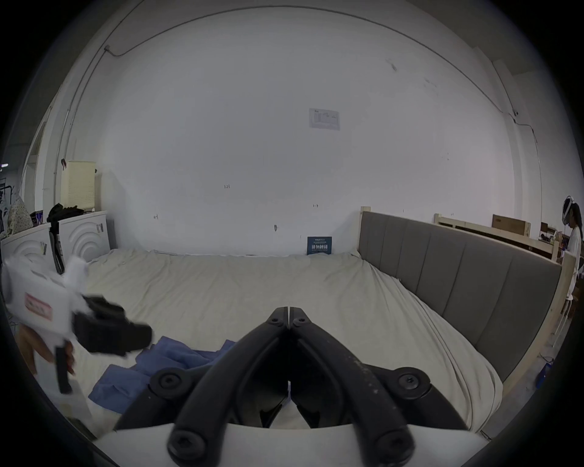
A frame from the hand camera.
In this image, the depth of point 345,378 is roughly 4.4 centimeters.
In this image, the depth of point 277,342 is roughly 7.3 centimeters.
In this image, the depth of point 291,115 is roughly 102.8 centimeters.
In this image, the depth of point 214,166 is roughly 106.4 centimeters.
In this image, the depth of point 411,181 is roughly 116.4 centimeters.
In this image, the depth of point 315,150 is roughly 109.0 centimeters.
